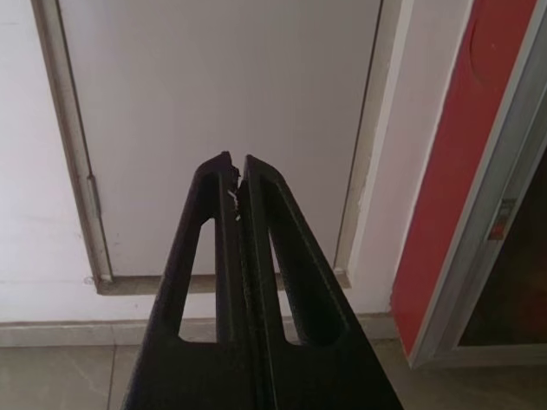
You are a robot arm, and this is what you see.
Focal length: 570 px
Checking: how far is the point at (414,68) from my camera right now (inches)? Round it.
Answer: About 37 in.
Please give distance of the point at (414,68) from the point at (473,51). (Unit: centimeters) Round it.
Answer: About 9 cm.
